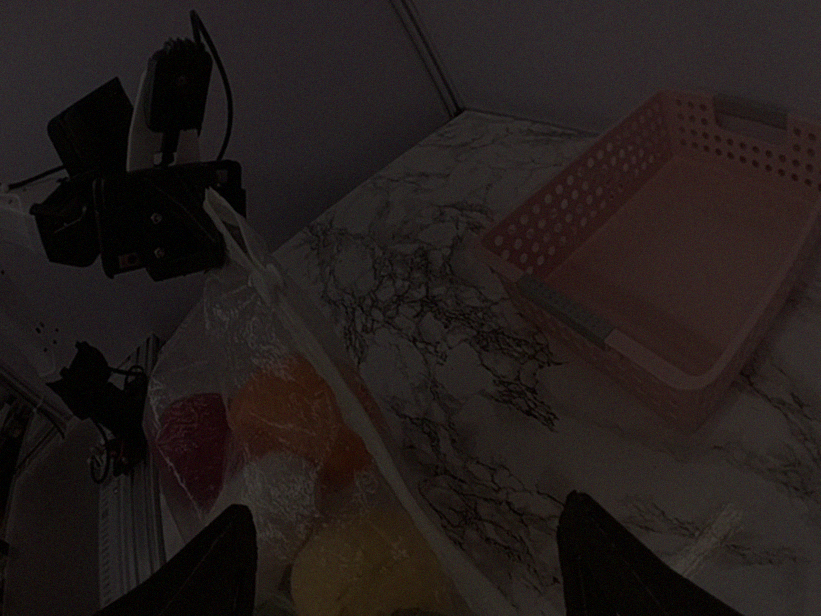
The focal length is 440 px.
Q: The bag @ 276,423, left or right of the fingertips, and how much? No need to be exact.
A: I'd say 0.05 m left.
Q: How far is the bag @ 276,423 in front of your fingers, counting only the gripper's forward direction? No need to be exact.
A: 0.08 m along the approach axis.
